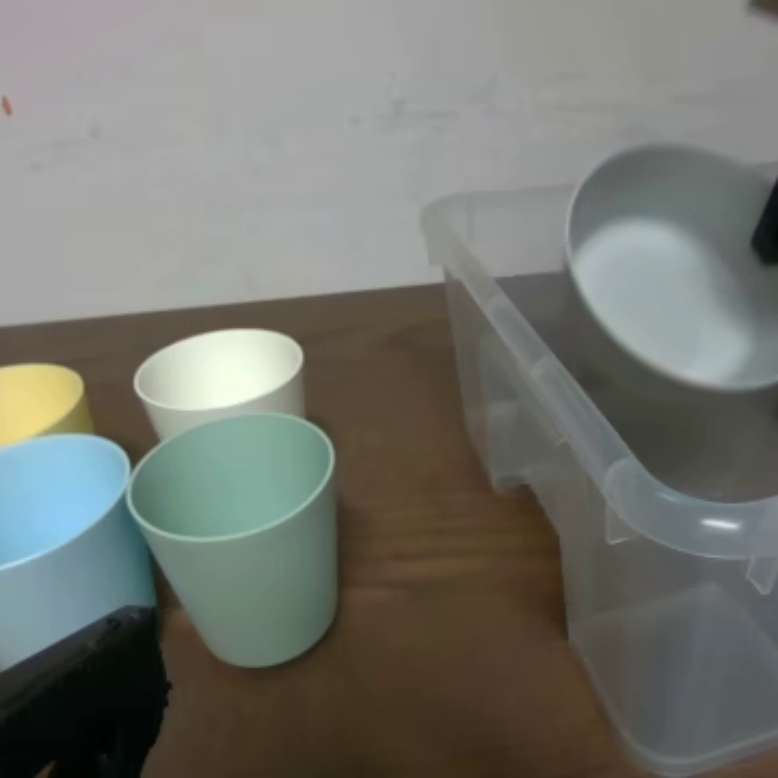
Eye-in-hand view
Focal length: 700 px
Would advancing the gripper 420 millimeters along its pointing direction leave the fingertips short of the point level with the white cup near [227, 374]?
No.
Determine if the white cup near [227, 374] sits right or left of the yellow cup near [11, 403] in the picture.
Right.
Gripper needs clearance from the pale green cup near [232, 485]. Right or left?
Right.
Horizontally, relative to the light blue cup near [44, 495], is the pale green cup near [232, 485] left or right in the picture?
Right.
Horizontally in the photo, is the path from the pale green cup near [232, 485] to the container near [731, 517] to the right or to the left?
Right.
